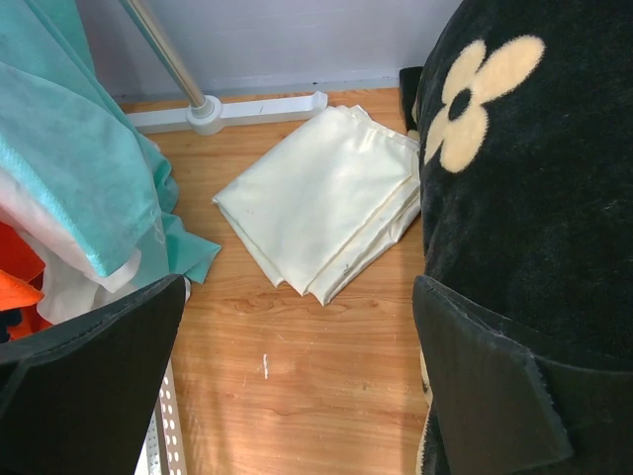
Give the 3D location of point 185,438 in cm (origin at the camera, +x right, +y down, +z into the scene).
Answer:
(-13.2, 21.0, 39.4)

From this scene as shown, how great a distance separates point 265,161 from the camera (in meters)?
0.530

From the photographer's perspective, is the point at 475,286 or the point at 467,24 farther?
the point at 467,24

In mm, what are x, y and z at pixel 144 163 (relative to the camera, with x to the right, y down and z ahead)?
(-130, -55, 296)

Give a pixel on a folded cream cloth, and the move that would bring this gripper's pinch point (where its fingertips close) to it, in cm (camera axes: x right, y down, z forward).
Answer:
(316, 203), offset (1.1, -6.0, 33.7)

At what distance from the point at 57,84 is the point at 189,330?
11.51 inches

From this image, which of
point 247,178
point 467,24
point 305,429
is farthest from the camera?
point 247,178

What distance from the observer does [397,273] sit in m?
0.440

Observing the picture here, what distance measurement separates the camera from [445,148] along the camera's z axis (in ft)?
0.935

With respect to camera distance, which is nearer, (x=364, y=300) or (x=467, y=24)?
(x=467, y=24)

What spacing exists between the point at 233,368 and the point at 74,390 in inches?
14.05

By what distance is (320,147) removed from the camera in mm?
526

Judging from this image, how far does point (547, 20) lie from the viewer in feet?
0.751

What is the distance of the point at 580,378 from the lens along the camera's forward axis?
2.28 inches

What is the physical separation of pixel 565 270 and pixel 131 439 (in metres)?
0.179

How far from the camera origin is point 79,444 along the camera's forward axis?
3.32 inches

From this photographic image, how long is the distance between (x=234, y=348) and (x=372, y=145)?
30.5 centimetres

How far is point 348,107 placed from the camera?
1.875 ft
